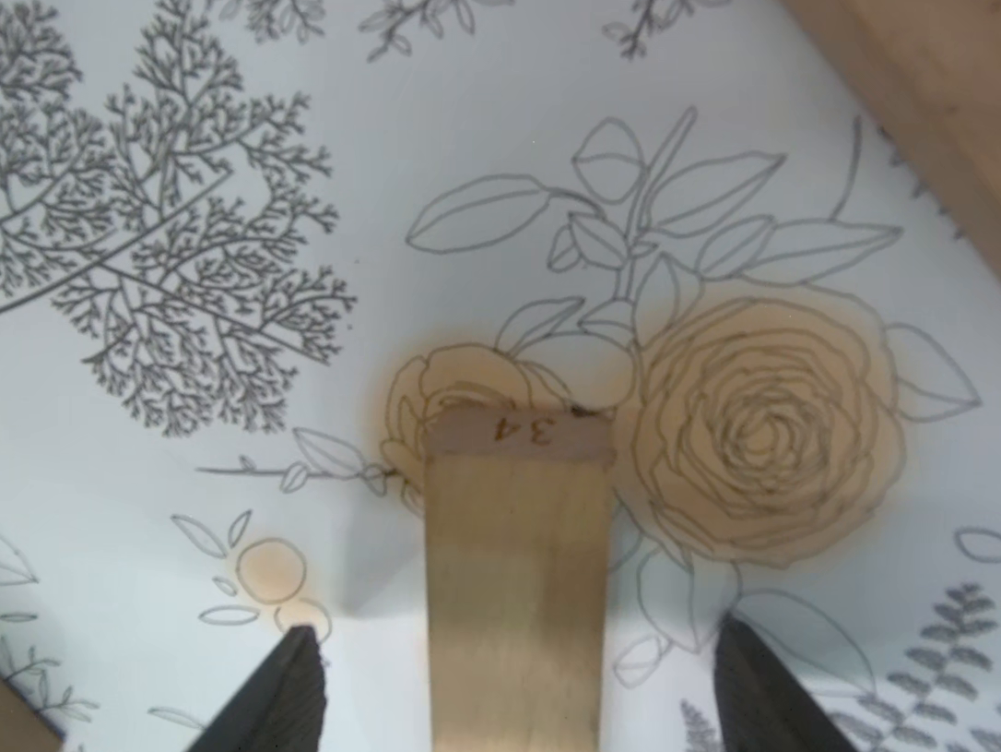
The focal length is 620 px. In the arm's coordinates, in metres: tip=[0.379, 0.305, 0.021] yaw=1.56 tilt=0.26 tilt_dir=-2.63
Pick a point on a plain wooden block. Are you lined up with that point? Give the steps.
Plain wooden block: pixel (517, 514)
Where the gripper would land: (513, 657)
Error right in the picture ≈ 0.001 m
Error up in the picture ≈ 0.028 m
Picture right, in the arm's axes = (cos(yaw), sin(yaw)) = (cos(1.56), sin(1.56)) = (0.011, 1.000)
Picture up, in the arm's axes = (-sin(yaw), cos(yaw)) = (-1.000, 0.011)
Move = error right × picture right + error up × picture up = 0.001 × (0.011, 1.000) + 0.028 × (-1.000, 0.011) = (-0.028, 0.001) m
Goal = tip + move = (0.379, 0.305) + (-0.028, 0.001) = (0.351, 0.306) m
Distance to move = √((-0.028)² + 0.001²) = 0.028 m
Lined up (within 0.02 m)? 0.028 ≥ 0.02, so no
